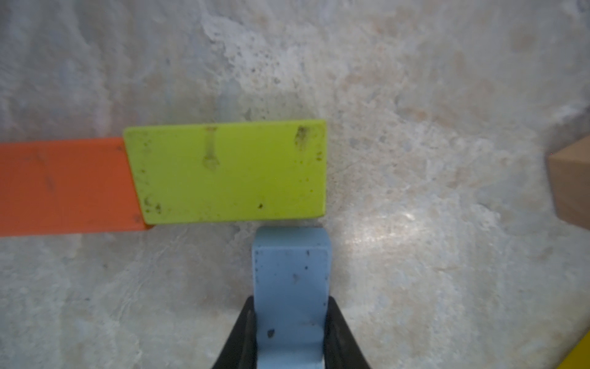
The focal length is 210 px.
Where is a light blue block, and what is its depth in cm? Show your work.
Pixel: (292, 252)
Endpoints: (254, 298), (328, 298)
Apparent size = 328 − 254 = 74 px
Physical size ≈ 2.8 cm
Depth = focal length × physical size ÷ apparent size = 210 × 2.8 ÷ 74 = 7.9 cm
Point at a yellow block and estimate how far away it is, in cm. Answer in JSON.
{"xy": [246, 171], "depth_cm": 6.5}
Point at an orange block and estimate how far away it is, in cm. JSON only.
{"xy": [66, 182], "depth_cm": 6.6}
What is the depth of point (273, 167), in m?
0.064
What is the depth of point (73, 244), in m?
0.089
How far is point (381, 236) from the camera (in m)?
0.088
